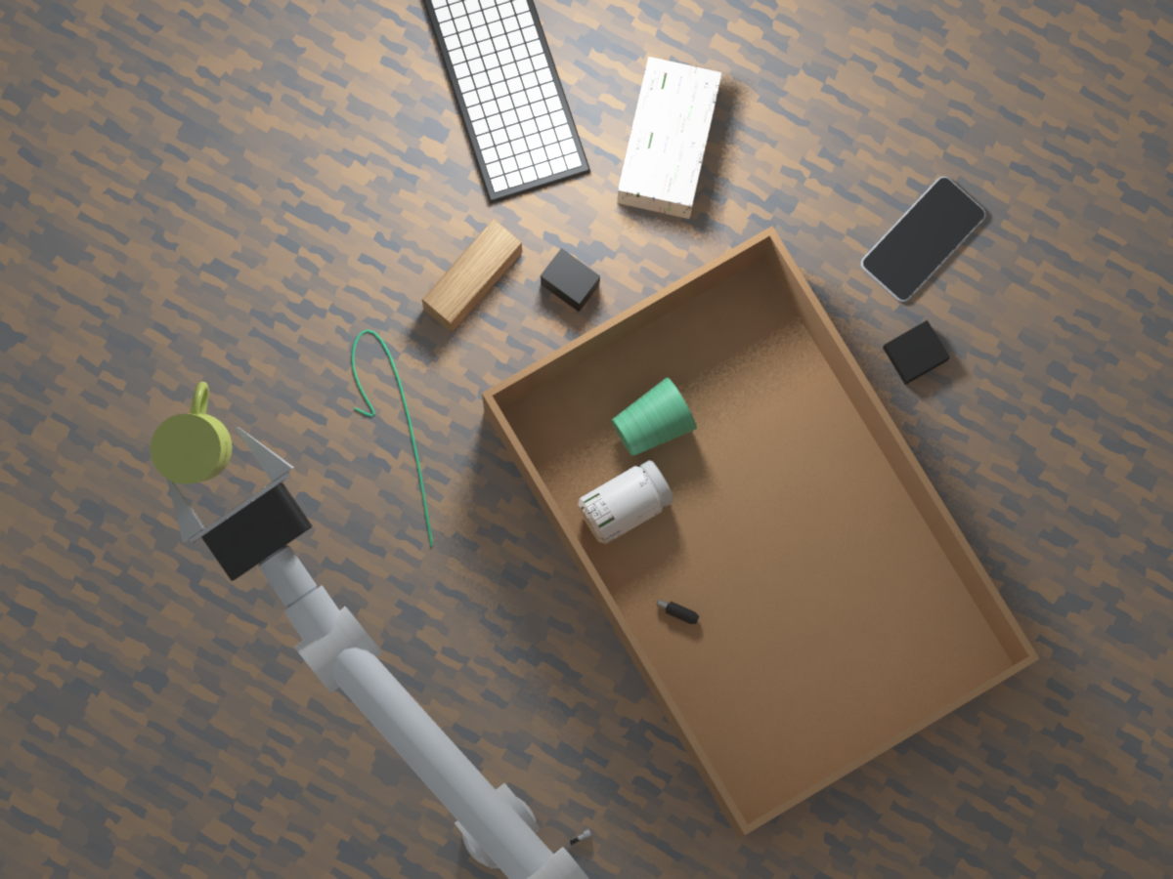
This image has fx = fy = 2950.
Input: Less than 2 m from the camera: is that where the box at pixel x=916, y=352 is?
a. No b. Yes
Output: a. No
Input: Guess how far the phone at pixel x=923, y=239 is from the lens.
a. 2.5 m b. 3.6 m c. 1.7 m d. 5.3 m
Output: b. 3.6 m
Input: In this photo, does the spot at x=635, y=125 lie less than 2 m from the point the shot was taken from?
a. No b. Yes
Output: a. No
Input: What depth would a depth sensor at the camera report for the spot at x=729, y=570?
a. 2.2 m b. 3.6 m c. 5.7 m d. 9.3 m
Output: b. 3.6 m
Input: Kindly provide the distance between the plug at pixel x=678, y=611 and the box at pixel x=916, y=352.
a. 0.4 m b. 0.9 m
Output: a. 0.4 m
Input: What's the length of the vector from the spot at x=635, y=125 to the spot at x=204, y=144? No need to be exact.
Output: 0.5 m
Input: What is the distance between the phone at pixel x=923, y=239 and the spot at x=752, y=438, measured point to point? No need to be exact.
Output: 0.3 m
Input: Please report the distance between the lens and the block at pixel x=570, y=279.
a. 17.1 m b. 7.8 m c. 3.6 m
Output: c. 3.6 m
